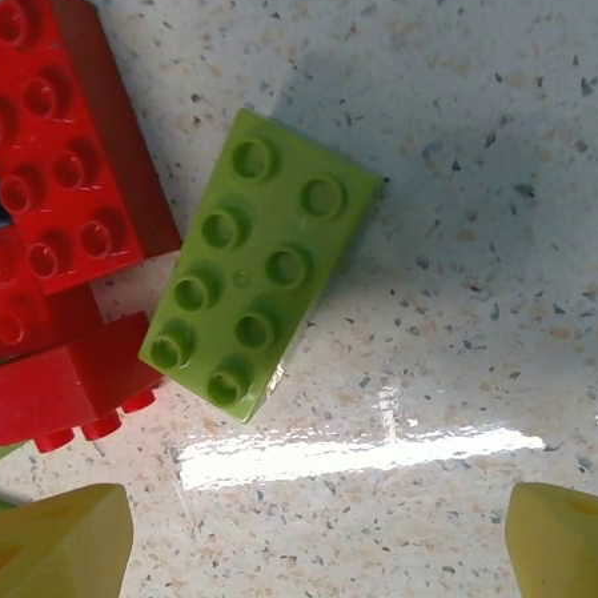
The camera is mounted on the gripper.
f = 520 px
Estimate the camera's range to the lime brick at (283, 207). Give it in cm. around 10.8 centimetres
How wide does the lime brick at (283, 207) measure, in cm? around 3.2 centimetres
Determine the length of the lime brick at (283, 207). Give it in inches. around 2.5 inches
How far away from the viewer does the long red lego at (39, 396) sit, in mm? around 122 millimetres
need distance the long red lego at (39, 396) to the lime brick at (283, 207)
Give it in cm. around 7.3 centimetres
